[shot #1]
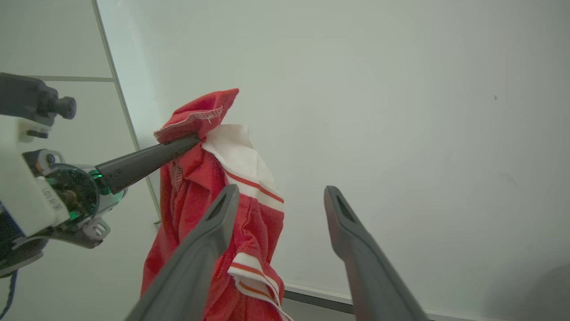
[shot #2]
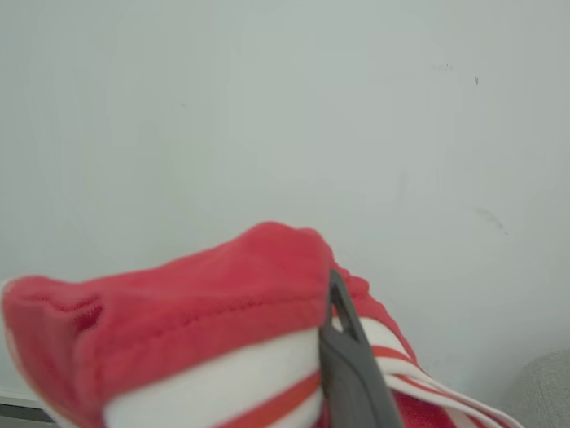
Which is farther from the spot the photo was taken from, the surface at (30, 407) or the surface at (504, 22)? The surface at (30, 407).
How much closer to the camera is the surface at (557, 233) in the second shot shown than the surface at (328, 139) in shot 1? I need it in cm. 10.9 centimeters.
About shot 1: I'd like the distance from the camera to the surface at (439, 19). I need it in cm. 38.1 centimeters.
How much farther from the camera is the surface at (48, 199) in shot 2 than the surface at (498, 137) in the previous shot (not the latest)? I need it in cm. 25.2 centimeters.
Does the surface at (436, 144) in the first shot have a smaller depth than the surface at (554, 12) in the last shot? No.
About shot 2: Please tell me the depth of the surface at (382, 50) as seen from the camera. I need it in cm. 44.4 centimeters.
